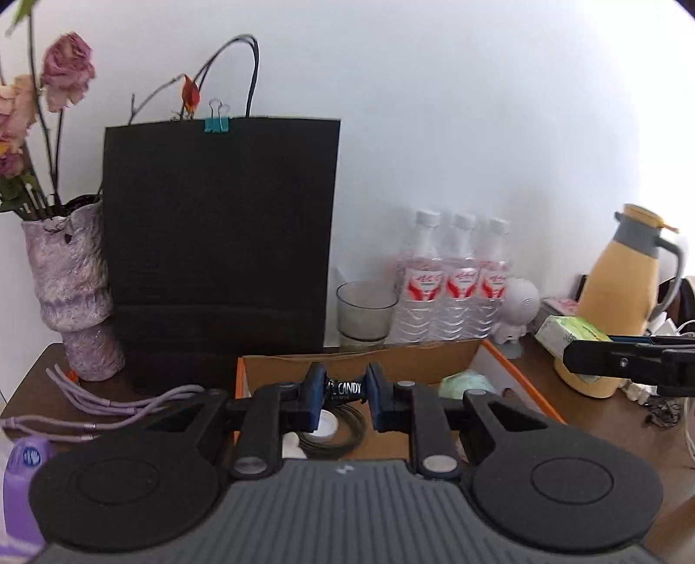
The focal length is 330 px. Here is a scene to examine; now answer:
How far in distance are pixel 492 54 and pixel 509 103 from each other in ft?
0.278

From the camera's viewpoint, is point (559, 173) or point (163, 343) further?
point (559, 173)

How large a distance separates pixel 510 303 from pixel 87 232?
60.7 centimetres

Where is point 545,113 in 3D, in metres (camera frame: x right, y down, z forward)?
(0.337, -0.299, 0.409)

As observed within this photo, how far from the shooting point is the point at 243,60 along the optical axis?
31.2cm

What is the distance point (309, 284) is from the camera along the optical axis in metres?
0.337

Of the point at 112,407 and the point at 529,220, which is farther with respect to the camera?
the point at 529,220

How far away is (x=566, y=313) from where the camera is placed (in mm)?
512

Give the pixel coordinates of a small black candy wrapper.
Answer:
(344, 387)

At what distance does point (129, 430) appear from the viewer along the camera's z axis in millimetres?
61

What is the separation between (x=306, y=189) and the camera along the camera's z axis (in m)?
0.295

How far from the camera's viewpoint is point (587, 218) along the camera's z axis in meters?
0.516

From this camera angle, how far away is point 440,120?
0.394 m

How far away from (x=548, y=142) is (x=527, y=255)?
0.691 feet

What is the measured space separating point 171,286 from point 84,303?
0.426 feet

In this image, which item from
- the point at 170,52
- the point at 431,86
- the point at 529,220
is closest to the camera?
the point at 170,52

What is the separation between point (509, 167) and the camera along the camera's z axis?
17.39 inches

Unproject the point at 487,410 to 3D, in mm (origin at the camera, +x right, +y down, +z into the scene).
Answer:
(40, 34, 81)

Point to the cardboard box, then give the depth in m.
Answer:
(435, 360), 0.416 m
